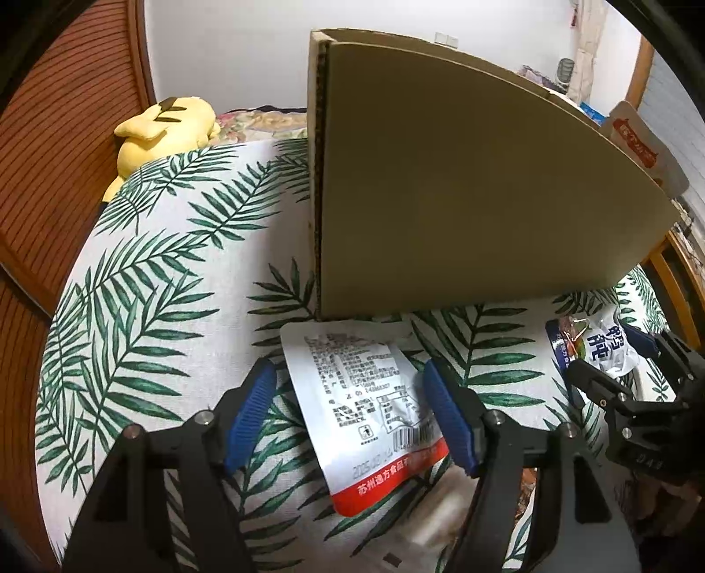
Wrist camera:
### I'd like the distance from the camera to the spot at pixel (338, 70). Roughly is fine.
Somewhere near 4cm.

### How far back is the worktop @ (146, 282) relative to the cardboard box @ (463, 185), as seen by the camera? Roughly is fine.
By about 7cm.

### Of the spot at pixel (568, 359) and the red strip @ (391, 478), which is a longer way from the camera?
I think the spot at pixel (568, 359).

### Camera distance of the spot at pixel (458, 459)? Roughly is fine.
Its depth is about 7cm.

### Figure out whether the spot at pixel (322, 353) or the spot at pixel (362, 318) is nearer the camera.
The closer one is the spot at pixel (322, 353).

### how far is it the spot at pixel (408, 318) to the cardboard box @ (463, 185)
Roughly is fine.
The distance is about 9cm.

